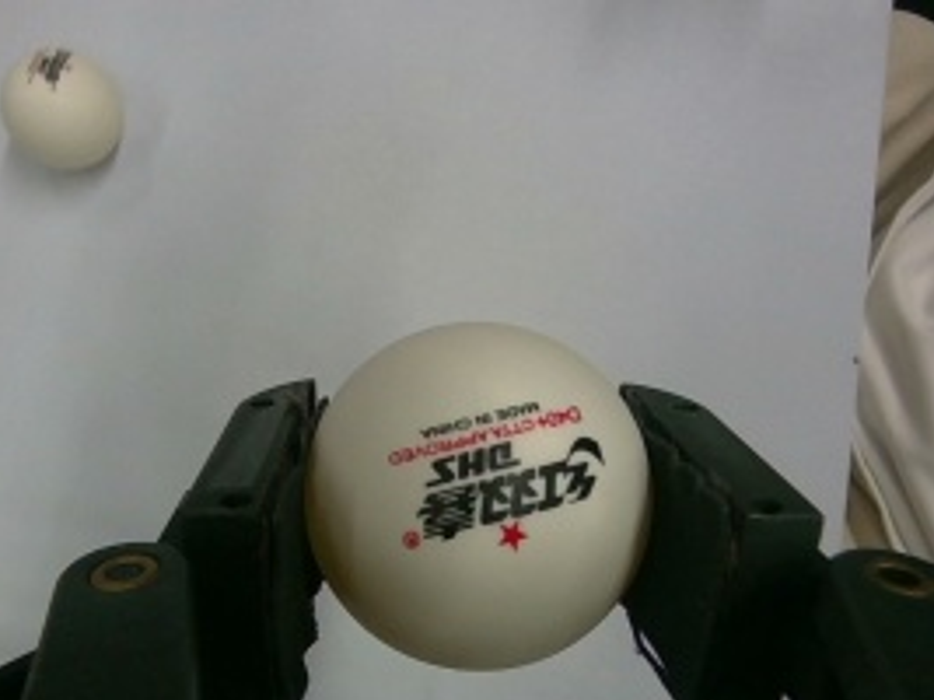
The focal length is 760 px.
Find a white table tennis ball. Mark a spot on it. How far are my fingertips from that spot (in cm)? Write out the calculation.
Where the fingertips would meet: pixel (460, 471), depth ≈ 11.4 cm
White table tennis ball: pixel (57, 99), depth ≈ 25.1 cm
Forward = object depth - fingertip depth = 25.1 - 11.4 = 13.7 cm
Right of the fingertips ≈ -12.2 cm
Down from the fingertips ≈ -11.4 cm
Straight-line distance = sqrt(forward^2 + right^2 + down^2) = sqrt(13.7^2 + (-12.2)^2 + (-11.4)^2) = 21.6 cm
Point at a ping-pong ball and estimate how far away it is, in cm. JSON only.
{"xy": [473, 491], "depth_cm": 6.5}
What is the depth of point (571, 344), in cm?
27.3
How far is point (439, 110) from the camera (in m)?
0.287
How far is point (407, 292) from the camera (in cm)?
27.7
